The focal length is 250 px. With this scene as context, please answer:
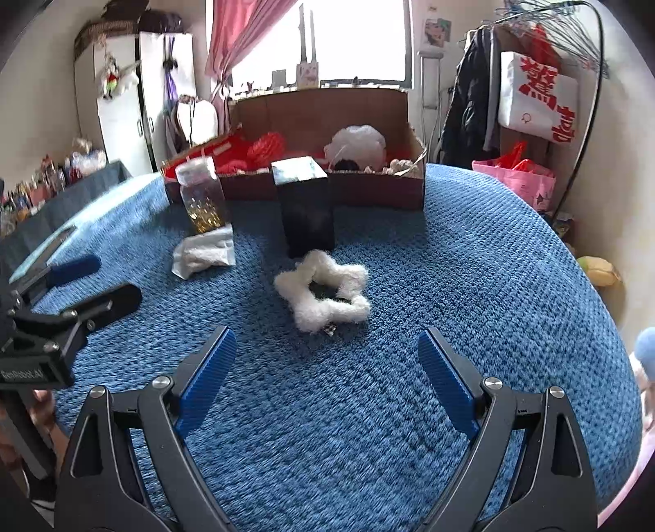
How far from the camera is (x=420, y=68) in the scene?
1329mm

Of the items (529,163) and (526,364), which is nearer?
(526,364)

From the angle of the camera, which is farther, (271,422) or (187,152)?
(187,152)

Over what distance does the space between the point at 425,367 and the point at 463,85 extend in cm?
118.5

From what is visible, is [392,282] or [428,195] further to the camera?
[428,195]

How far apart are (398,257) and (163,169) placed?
13.43 inches

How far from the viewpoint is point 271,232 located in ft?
0.813

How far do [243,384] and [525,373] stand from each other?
0.167 m

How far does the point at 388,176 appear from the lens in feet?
0.803

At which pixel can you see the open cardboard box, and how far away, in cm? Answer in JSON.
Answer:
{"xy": [377, 190], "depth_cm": 26.2}

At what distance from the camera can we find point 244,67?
1.665 m

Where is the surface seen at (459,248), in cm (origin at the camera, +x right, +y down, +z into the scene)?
(12.6, -1.2, 21.4)

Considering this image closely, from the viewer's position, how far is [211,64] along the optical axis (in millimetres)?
1554

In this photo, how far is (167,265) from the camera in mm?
212

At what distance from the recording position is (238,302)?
173 mm

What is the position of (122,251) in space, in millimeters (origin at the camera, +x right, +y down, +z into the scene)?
(-250, -13, 237)

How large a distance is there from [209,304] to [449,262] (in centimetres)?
19.4

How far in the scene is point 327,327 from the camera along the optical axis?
0.493 ft

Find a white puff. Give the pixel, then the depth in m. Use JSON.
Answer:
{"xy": [360, 143], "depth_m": 0.339}
